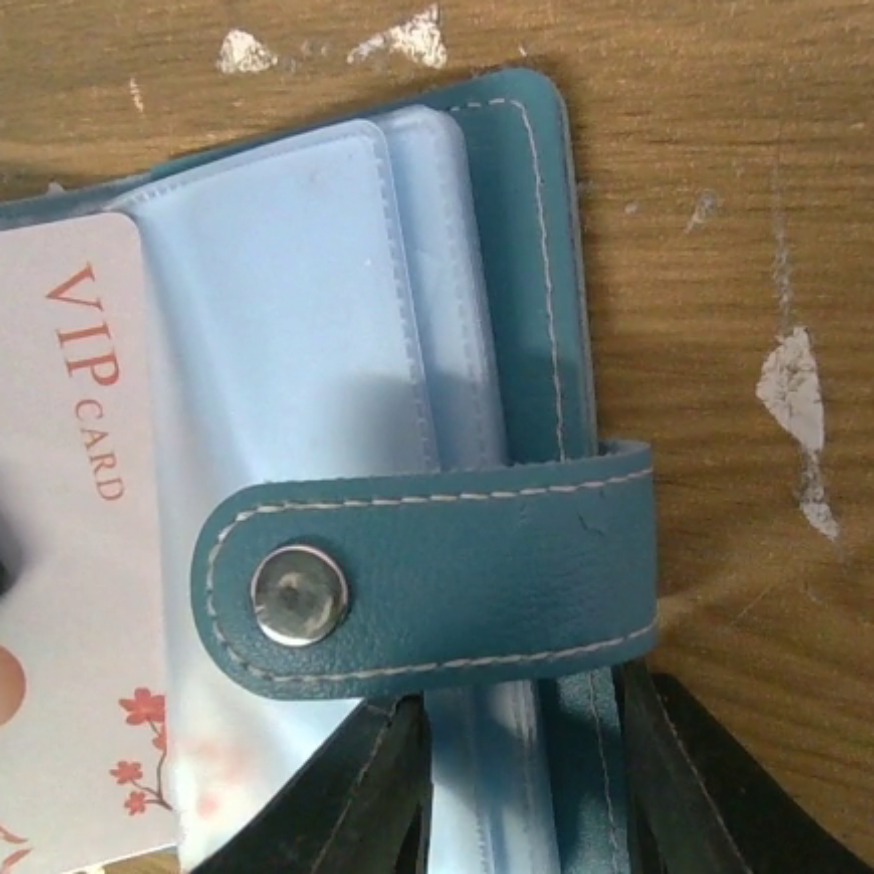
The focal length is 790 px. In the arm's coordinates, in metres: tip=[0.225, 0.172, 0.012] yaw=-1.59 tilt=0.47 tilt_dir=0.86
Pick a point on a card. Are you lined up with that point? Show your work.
Card: pixel (23, 764)
Spot straight below the gripper: (527, 721)
Offset right in the image: about -0.068 m
Offset up in the image: about -0.010 m
Image right, in the arm's axes = (cos(yaw), sin(yaw)) = (cos(-1.59), sin(-1.59)) = (-0.019, -1.000)
Image up, in the arm's axes = (-sin(yaw), cos(yaw)) = (1.000, -0.019)
Move = offset right * image right + offset up * image up = -0.068 * (-0.019, -1.000) + (-0.010) * (1.000, -0.019) = (-0.009, 0.068) m
Target = tip + move = (0.225, 0.172) + (-0.009, 0.068) = (0.216, 0.240) m
Length of the move = sqrt((-0.009)^2 + 0.068^2) = 0.069 m
Lined up (within 0.02 m)? 0.069 >= 0.02, so no
